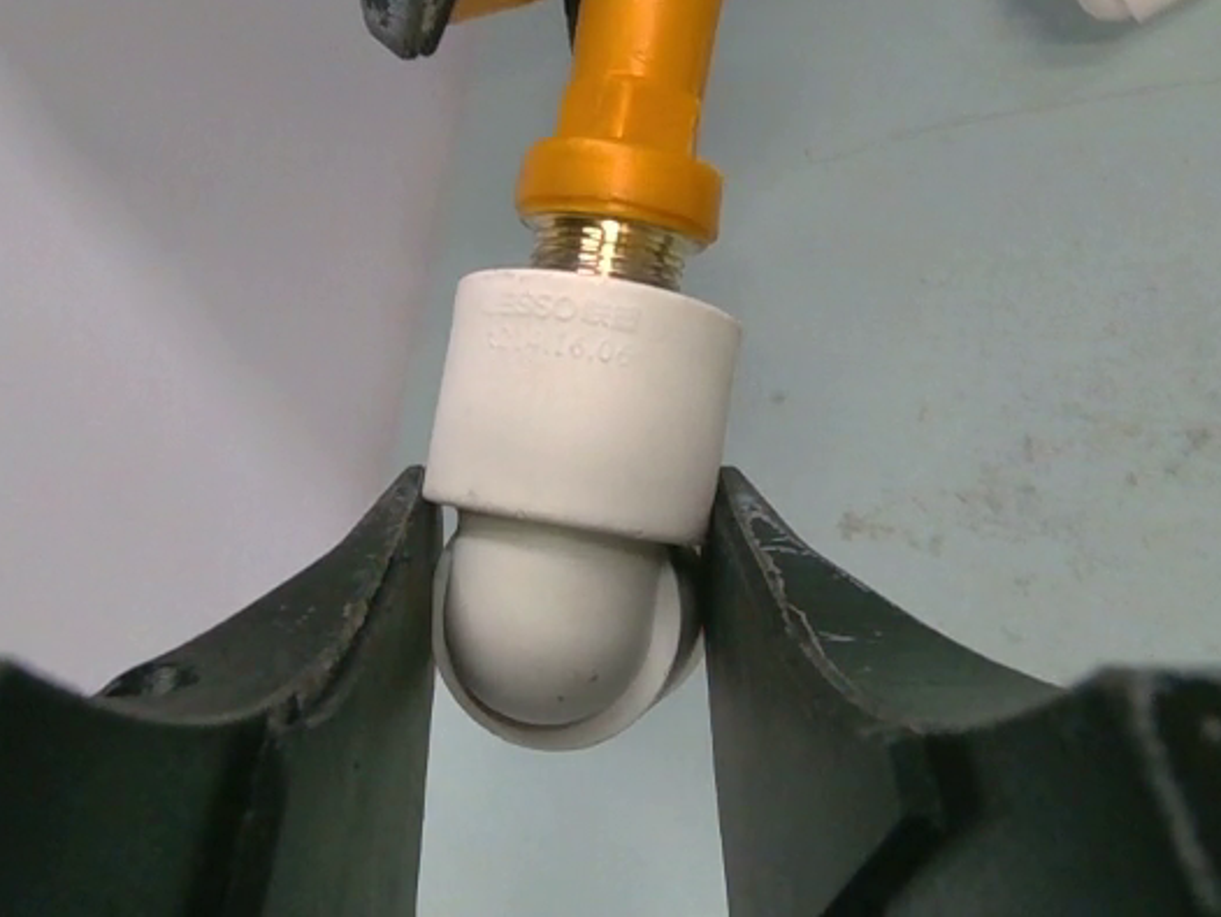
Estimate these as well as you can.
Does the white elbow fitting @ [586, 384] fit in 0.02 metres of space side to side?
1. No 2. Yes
1
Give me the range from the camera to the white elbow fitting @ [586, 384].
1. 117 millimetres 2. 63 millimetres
1
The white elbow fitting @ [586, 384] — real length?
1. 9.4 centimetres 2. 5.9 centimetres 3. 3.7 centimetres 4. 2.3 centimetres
2
